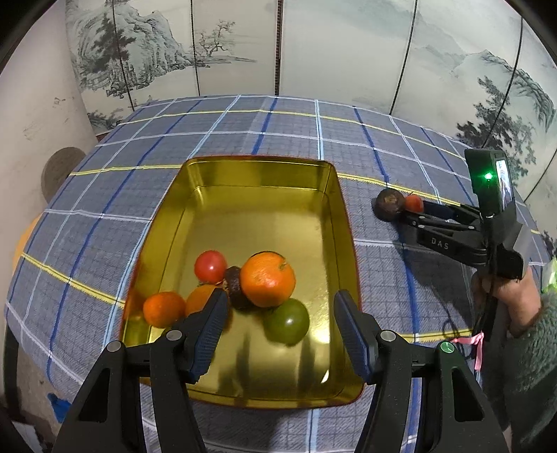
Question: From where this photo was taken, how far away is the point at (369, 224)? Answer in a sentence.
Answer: The point at (369, 224) has a depth from the camera of 245 millimeters.

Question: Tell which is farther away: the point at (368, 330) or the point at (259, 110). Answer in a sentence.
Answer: Out of the point at (368, 330) and the point at (259, 110), the one further from the camera is the point at (259, 110).

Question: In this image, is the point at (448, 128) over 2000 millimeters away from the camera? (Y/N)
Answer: N

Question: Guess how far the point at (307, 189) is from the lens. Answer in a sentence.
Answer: The range from the camera to the point at (307, 189) is 272 millimeters.

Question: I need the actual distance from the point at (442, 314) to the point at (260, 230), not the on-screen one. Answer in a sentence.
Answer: Going straight from the point at (442, 314) to the point at (260, 230) covers 228 millimeters.

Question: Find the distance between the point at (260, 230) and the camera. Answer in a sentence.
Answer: As far as I can tell, the point at (260, 230) is 233 millimeters from the camera.

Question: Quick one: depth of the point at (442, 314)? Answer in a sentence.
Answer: The distance between the lens and the point at (442, 314) is 173 millimeters.

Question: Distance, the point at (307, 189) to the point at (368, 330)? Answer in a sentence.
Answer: The vector from the point at (307, 189) to the point at (368, 330) has a length of 216 millimeters.

